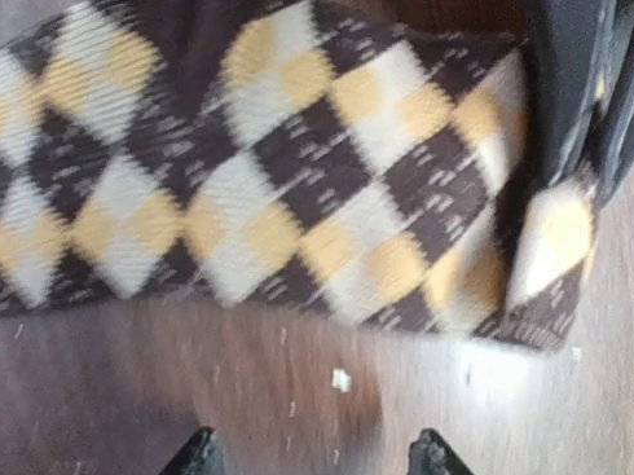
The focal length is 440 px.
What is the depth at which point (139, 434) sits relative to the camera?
0.109 metres

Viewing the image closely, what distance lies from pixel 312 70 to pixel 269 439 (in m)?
0.096

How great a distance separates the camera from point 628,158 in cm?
7.8

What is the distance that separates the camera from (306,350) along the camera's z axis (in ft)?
0.360

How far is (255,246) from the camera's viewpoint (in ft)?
0.321

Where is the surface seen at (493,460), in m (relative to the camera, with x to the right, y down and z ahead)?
(0.054, 0.068, 0.114)

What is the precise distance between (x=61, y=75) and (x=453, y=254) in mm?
108

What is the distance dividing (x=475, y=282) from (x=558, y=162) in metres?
0.032

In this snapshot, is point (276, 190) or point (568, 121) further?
point (276, 190)

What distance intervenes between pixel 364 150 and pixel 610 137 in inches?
2.14

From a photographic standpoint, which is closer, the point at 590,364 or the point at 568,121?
the point at 568,121

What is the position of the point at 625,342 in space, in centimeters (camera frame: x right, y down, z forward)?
(10.0, 3.4, 11.4)

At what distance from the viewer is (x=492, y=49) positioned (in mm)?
91

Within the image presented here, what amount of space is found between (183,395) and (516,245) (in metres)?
0.093

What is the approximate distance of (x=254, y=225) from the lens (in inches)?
3.83

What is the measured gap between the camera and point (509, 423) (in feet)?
0.372

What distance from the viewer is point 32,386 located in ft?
0.352

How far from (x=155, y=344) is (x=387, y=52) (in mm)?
94

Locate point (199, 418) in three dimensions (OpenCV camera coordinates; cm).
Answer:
(-3.2, 5.0, 11.0)

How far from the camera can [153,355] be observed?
0.108 meters

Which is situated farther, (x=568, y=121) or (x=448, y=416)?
(x=448, y=416)
